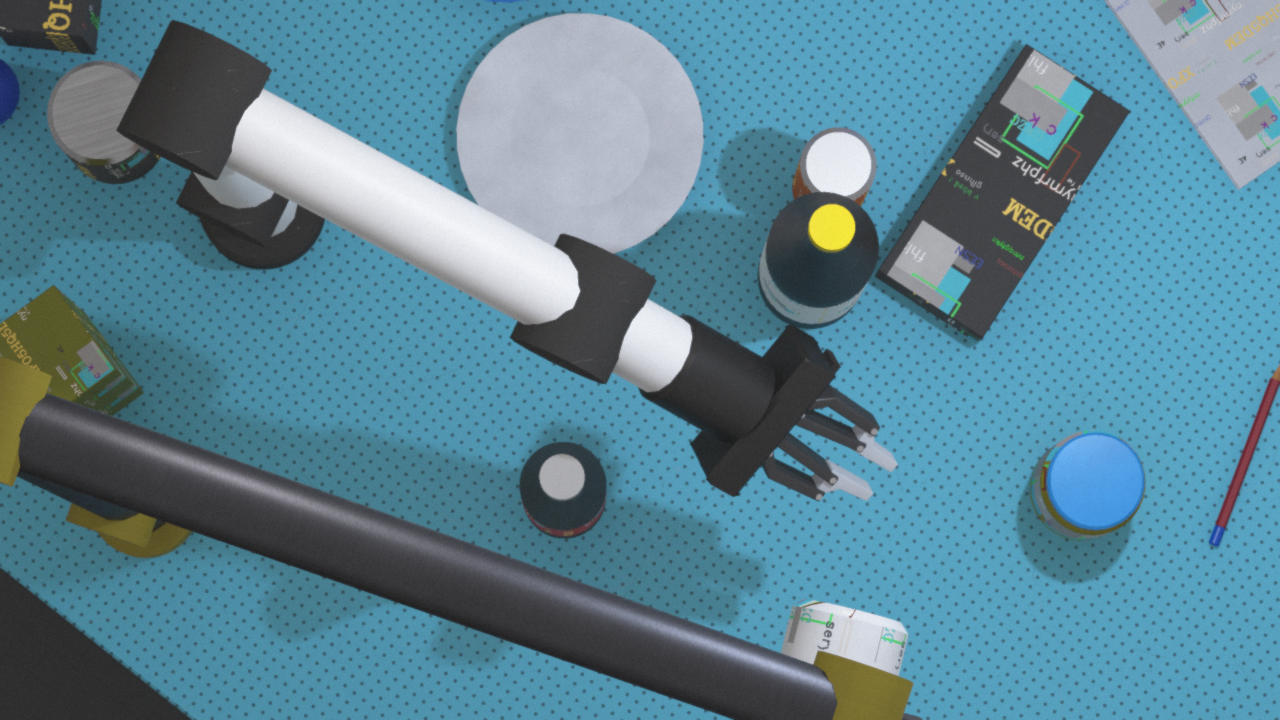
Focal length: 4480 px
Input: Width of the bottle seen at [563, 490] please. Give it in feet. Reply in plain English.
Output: The bottle seen at [563, 490] is approximately 0.2 ft in width.
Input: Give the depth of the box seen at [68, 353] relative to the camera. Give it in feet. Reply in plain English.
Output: The box seen at [68, 353] lies at roughly 9.9 ft from the camera.
